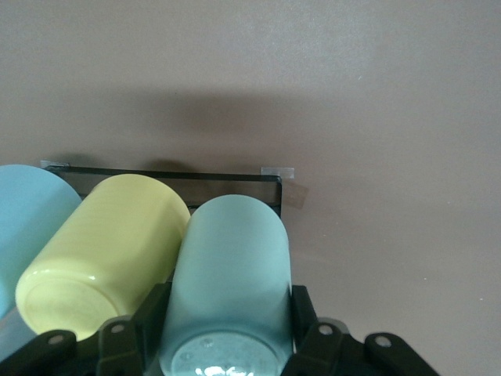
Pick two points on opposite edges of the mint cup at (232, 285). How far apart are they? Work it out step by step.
Physical size ≈ 5.9 cm
Opposite edges: (171, 285), (291, 285)
Size in the image = 291 − 171 = 120 px
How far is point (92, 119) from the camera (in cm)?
26.8
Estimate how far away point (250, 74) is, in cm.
24.9
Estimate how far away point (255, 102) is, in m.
0.258
